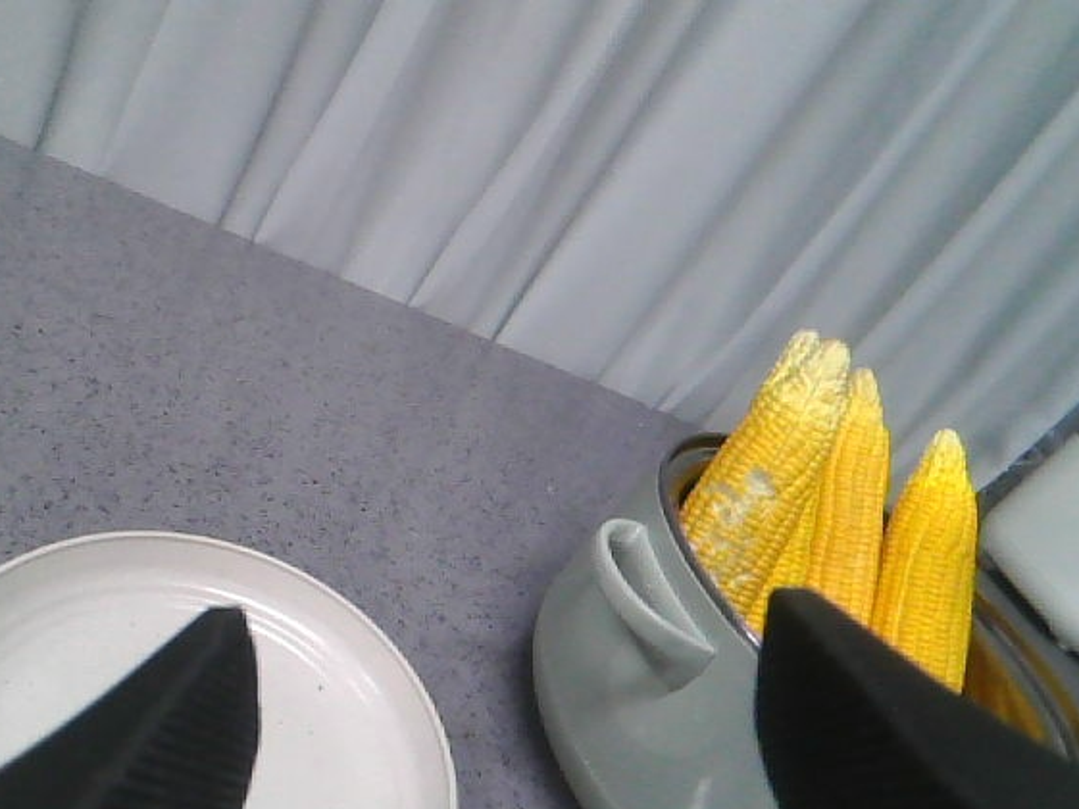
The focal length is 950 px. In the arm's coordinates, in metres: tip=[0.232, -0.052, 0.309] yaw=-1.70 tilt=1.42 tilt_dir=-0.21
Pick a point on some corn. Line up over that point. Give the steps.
Corn: at (924, 594)
Where the gripper would land: below the picture
Offset right in the picture: about 0.309 m
Offset up in the picture: about 0.281 m
Picture right, in the arm's axes = (cos(yaw), sin(yaw)) = (cos(-1.70), sin(-1.70)) = (-0.129, -0.992)
Picture up, in the arm's axes = (-sin(yaw), cos(yaw)) = (0.992, -0.129)
Move = offset right * picture right + offset up * picture up = 0.309 * (-0.129, -0.992) + 0.281 * (0.992, -0.129) = (0.239, -0.343) m
New position = tip + move = (0.232, -0.052) + (0.239, -0.343) = (0.471, -0.395) m
Distance to move = sqrt(0.239^2 + (-0.343)^2) = 0.418 m
Lined up to begin with (within 0.02 m)? 0.418 >= 0.02, so no
